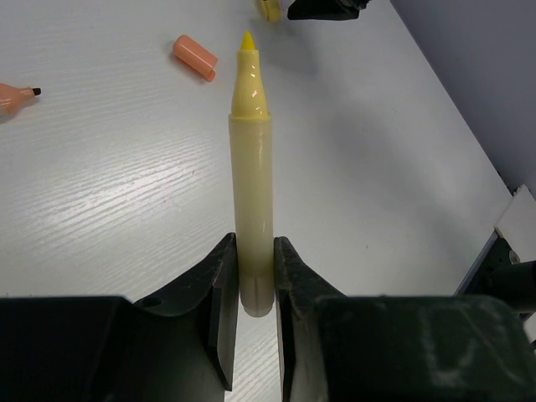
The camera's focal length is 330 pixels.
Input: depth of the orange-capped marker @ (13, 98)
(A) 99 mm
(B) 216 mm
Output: B
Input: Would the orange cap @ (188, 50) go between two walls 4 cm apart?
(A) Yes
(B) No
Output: A
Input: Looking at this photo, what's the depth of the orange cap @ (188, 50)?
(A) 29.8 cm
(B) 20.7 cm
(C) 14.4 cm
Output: A
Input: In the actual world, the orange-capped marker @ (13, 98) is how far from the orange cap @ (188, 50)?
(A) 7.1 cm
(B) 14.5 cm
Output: B
